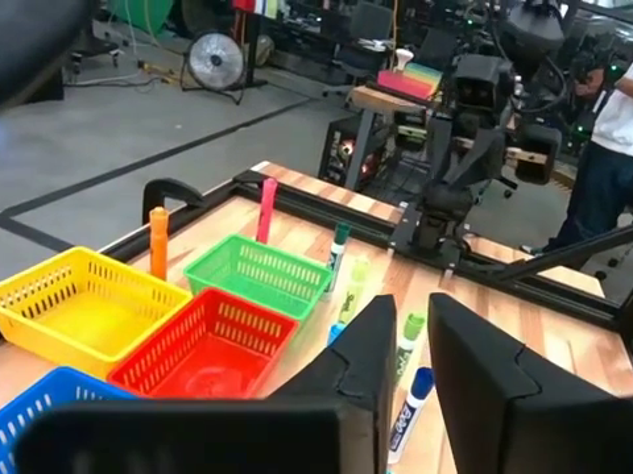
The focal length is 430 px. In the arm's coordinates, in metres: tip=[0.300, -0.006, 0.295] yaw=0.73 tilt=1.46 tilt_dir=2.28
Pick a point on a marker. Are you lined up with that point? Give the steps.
Marker: at (406, 428)
Going straight down, the gripper lands: below the picture
Error right in the picture ≈ 0.073 m
Error up in the picture ≈ 0.183 m
Picture right, in the arm's axes = (cos(yaw), sin(yaw)) = (cos(0.73), sin(0.73)) = (0.745, 0.667)
Picture up, in the arm's axes = (-sin(yaw), cos(yaw)) = (-0.667, 0.745)
Move = error right × picture right + error up × picture up = 0.073 × (0.745, 0.667) + 0.183 × (-0.667, 0.745) = (-0.068, 0.185) m
Goal = tip + move = (0.300, -0.006) + (-0.068, 0.185) = (0.232, 0.179) m
Length of the move = √((-0.068)² + 0.185²) = 0.197 m
Lined up (within 0.02 m)? 0.197 ≥ 0.02, so no
